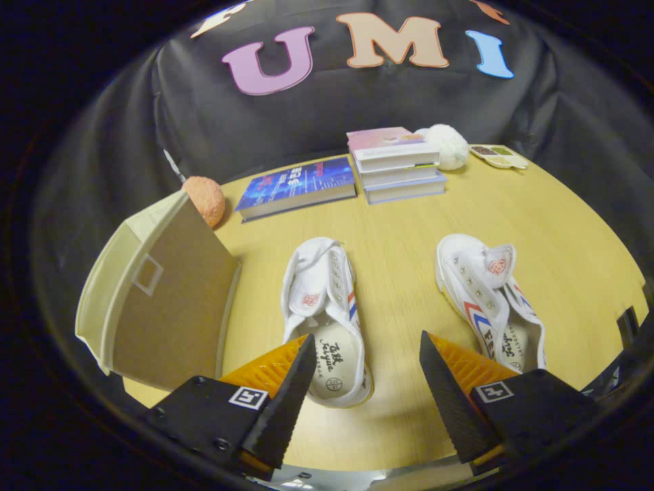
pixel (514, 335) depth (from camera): 142 millimetres.
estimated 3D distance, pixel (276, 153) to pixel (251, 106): 234 millimetres.
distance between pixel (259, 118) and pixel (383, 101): 420 millimetres.
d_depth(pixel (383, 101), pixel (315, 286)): 352 millimetres.
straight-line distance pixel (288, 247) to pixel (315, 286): 162 millimetres.
